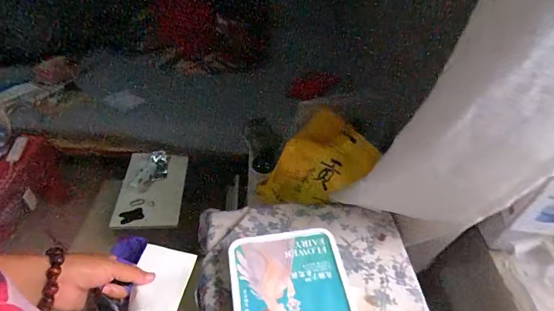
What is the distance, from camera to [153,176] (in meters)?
1.435

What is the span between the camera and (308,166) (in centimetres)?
108.6

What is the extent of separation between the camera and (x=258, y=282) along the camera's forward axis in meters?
0.609

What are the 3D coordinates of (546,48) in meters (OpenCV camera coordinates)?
(0.248, -0.099, 0.339)

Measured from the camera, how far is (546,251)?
0.654 metres

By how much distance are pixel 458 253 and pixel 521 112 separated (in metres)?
0.417

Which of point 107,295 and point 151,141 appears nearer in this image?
point 107,295

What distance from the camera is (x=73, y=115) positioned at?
1488 mm

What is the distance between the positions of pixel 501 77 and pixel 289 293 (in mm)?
433

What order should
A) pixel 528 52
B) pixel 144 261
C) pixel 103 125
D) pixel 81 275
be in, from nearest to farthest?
pixel 528 52, pixel 81 275, pixel 144 261, pixel 103 125

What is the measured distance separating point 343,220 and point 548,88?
478 mm

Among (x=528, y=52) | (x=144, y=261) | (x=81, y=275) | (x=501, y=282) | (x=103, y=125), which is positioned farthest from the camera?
(x=103, y=125)

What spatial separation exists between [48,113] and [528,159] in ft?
5.197

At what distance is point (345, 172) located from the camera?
1057mm

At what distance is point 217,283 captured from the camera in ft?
2.170

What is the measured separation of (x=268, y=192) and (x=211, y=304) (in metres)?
0.529

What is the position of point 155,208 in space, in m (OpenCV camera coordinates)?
(-0.456, 0.197, 1.377)

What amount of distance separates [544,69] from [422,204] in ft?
1.128

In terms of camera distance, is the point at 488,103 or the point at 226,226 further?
the point at 226,226

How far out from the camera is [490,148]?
48.0 centimetres

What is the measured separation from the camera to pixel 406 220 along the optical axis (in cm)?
73.3

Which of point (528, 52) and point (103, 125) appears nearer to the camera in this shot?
point (528, 52)

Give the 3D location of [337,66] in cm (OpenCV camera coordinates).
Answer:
(7.3, -10.7, 44.5)
